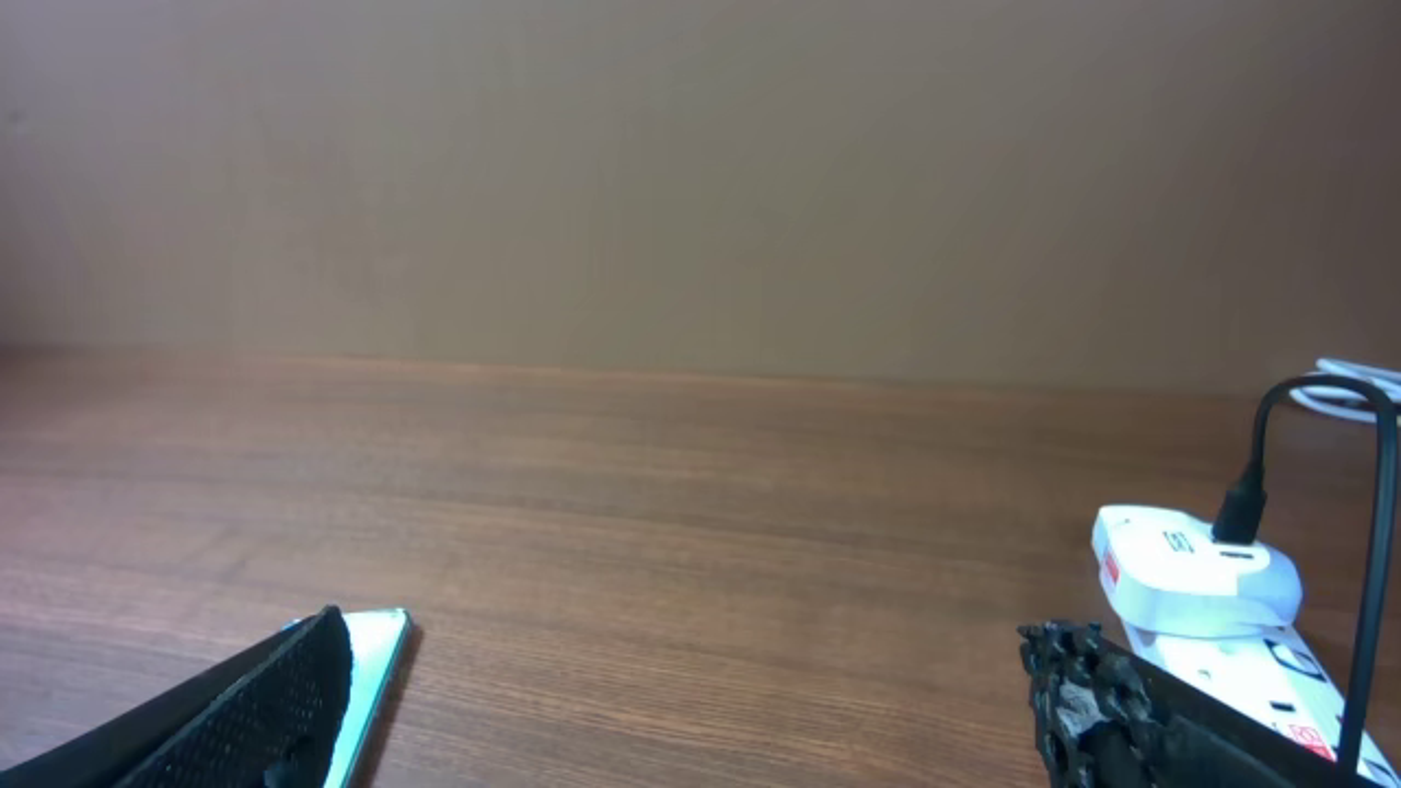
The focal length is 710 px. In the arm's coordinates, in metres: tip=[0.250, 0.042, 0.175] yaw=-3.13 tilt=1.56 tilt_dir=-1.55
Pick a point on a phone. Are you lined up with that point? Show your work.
Phone: at (381, 627)
Spot straight below the gripper: below the picture
Error right in the picture ≈ -0.167 m
Error up in the picture ≈ 0.199 m
Picture right, in the arm's axes = (cos(yaw), sin(yaw)) = (cos(-3.13), sin(-3.13)) = (-1.000, -0.012)
Picture up, in the arm's axes = (-sin(yaw), cos(yaw)) = (0.012, -1.000)
Move = error right · picture right + error up · picture up = -0.167 · (-1.000, -0.012) + 0.199 · (0.012, -1.000) = (0.169, -0.197) m
Target = tip + move = (0.250, 0.042) + (0.169, -0.197) = (0.419, -0.155) m
Length of the move = √(0.169² + (-0.197)²) = 0.260 m
Lined up (within 0.02 m)? 0.260 ≥ 0.02, so no
